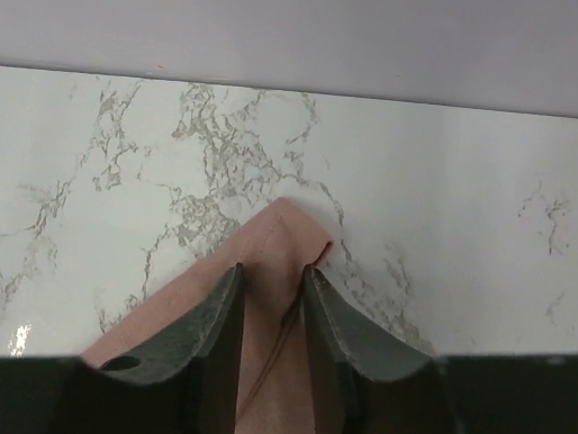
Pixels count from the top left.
(1) What's the camera's distance to the point at (30, 235)?
Solution: 17.4 centimetres
(2) Please report the distance between the lens and the point at (41, 341).
Solution: 16.5 centimetres
(3) Would you say the point at (97, 356) sits under 30 centimetres away from the camera? Answer yes or no.
Solution: yes
(4) How far into the scene is the point at (565, 215), counting from the camera?
Solution: 14.7 centimetres
(5) Tell me the distance between the camera and the point at (288, 123).
Solution: 16.7 centimetres
(6) Using depth, how far is the point at (30, 235) from the point at (370, 128)?
Solution: 14.1 centimetres
(7) From where this photo was taken, how far away is the point at (370, 128)?
Solution: 16.2 centimetres
